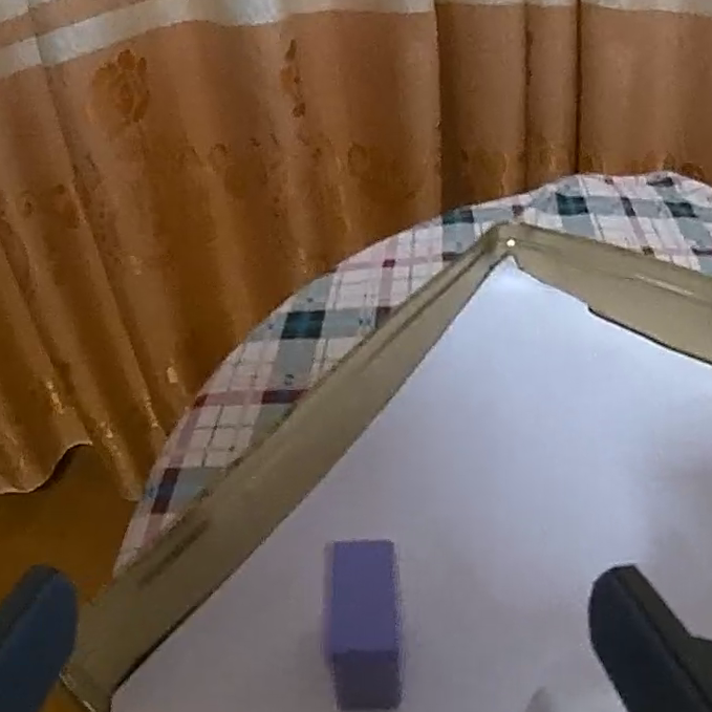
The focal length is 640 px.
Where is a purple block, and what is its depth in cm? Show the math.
Pixel: (362, 590)
Edge pixels: (326, 626), (398, 624)
Span in pixels = √((398 − 326)² + (626 − 624)²) = 72 px
Real span ≈ 1.9 cm
Depth = focal length × real span ÷ span in pixels = 640 × 1.9 ÷ 72 = 16.9 cm
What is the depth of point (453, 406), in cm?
27.1
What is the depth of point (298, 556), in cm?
22.5
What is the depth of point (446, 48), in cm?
52.7
